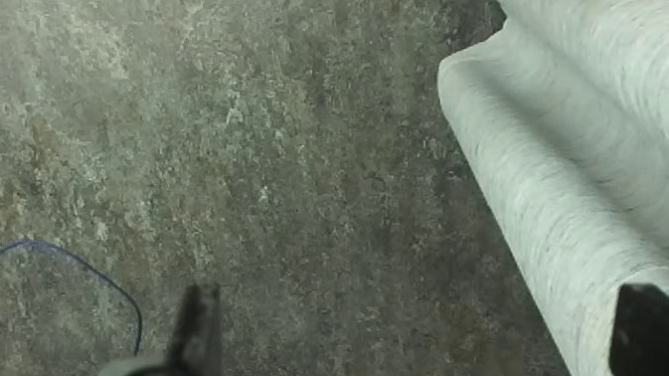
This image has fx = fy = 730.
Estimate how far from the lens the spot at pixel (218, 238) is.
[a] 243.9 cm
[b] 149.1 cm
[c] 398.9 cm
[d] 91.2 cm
b
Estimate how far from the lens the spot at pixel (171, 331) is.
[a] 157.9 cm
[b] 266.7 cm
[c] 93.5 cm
a
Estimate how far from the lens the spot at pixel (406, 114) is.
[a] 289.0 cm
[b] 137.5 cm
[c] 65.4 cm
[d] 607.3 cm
b
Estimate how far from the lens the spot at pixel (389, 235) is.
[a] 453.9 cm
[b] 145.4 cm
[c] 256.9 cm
b
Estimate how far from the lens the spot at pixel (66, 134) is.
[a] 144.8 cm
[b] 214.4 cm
a
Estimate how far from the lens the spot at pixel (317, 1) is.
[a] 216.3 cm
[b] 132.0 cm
b
